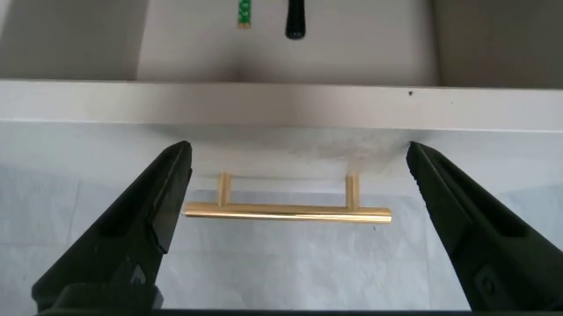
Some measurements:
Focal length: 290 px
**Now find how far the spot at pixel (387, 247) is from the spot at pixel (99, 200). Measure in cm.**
69.8 centimeters

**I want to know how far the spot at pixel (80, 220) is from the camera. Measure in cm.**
68.2 centimeters

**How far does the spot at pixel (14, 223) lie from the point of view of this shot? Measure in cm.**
68.7 centimeters

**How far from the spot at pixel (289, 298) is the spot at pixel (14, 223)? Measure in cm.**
69.2 centimeters

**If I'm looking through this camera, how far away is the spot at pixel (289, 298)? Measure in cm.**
62.3 centimeters

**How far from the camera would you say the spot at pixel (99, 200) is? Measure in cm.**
69.5 centimeters

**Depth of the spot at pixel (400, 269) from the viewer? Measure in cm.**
62.7 centimeters

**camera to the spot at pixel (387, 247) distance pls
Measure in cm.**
63.9 centimeters

